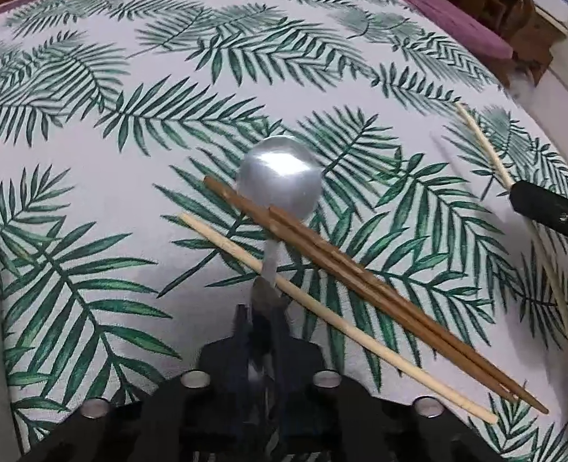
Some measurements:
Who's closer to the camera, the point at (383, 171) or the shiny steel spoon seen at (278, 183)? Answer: The shiny steel spoon seen at (278, 183).
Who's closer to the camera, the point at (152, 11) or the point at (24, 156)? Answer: The point at (24, 156).
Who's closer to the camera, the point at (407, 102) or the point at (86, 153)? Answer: The point at (86, 153).
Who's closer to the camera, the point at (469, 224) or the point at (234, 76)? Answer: The point at (469, 224).
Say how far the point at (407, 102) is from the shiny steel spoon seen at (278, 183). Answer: Approximately 6.5 inches.
